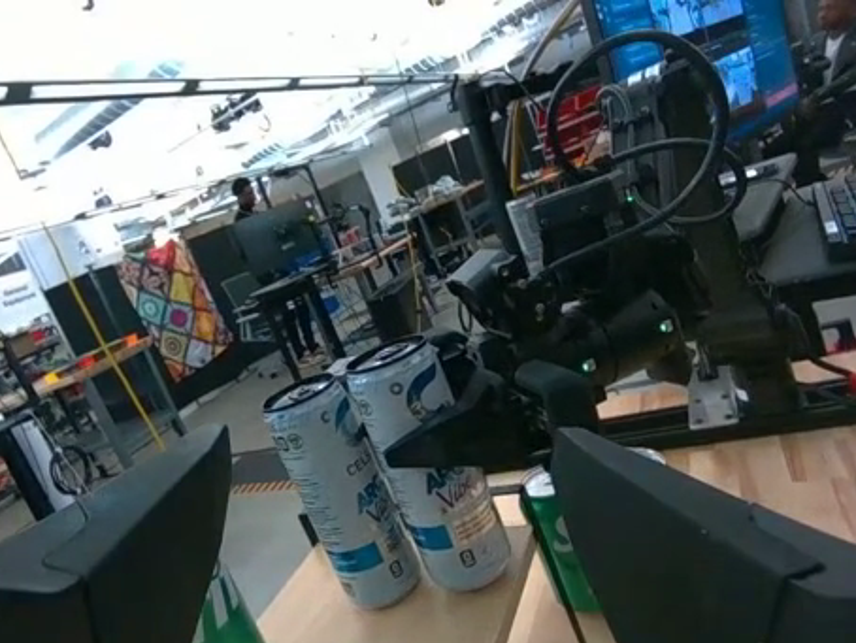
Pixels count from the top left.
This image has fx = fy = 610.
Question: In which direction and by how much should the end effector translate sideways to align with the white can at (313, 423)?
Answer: Should be 1 in left.

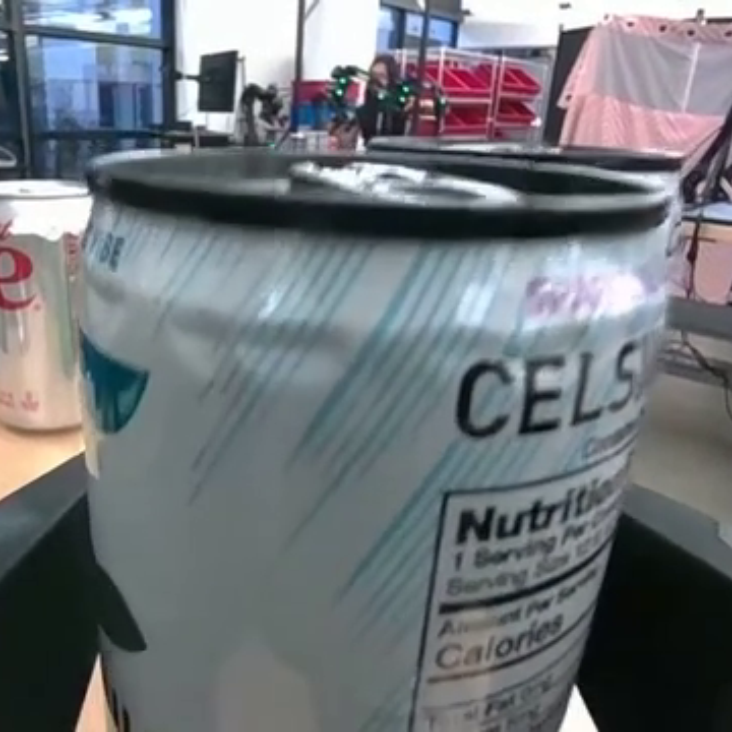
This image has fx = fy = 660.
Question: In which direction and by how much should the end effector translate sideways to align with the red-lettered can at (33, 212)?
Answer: Should be 5 in left.

